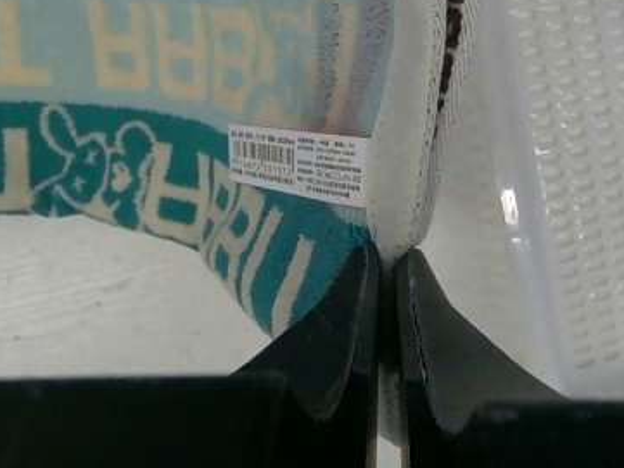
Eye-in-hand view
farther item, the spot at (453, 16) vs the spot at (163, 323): spot at (163, 323)
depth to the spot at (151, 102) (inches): 14
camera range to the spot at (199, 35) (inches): 13
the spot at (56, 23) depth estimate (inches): 13
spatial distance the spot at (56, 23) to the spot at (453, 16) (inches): 10
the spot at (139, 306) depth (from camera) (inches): 15
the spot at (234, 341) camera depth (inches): 15
